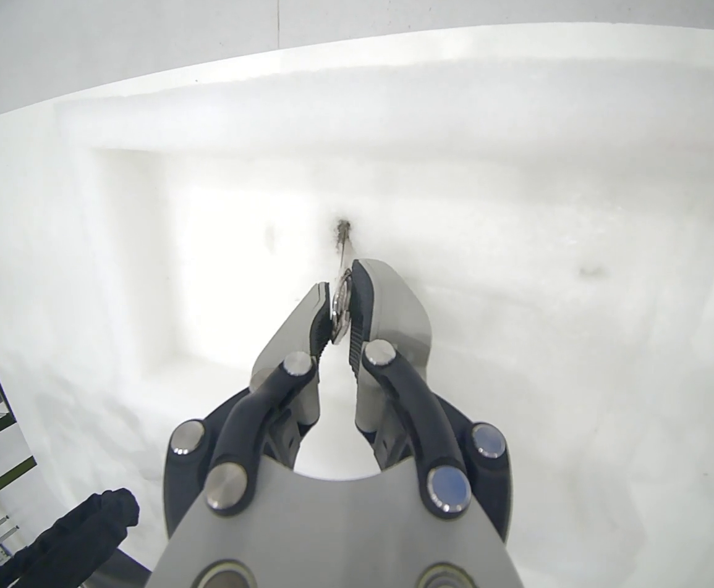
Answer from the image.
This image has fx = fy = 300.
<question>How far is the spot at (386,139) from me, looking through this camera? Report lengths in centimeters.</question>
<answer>It's about 11.4 cm away.</answer>
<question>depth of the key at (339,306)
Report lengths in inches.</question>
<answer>It's roughly 4.5 in from the lens.</answer>
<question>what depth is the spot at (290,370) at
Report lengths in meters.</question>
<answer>It's 0.085 m away.</answer>
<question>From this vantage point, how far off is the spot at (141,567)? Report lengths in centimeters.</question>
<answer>It's 57.1 cm away.</answer>
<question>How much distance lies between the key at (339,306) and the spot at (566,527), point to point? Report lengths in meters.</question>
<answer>They're about 0.176 m apart.</answer>
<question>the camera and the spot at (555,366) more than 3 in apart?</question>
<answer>yes</answer>
